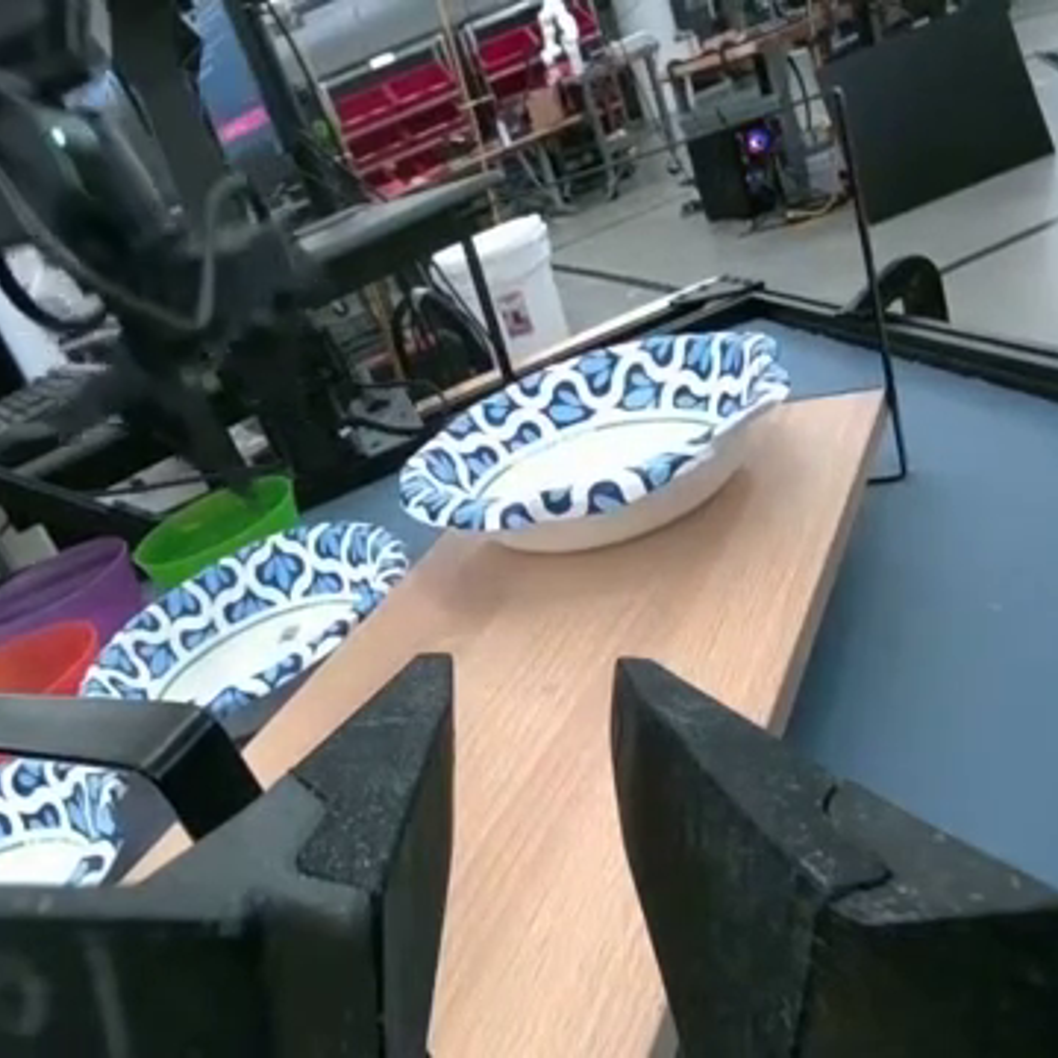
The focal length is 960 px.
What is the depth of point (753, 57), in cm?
551.6
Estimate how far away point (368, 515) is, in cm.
73.0
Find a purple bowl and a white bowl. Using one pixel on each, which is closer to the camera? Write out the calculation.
Purple bowl: pixel (77, 586), depth ≈ 72.6 cm
White bowl: pixel (601, 445), depth ≈ 51.3 cm
Depths: 51.3 < 72.6
Closer: white bowl
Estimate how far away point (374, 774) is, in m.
0.08
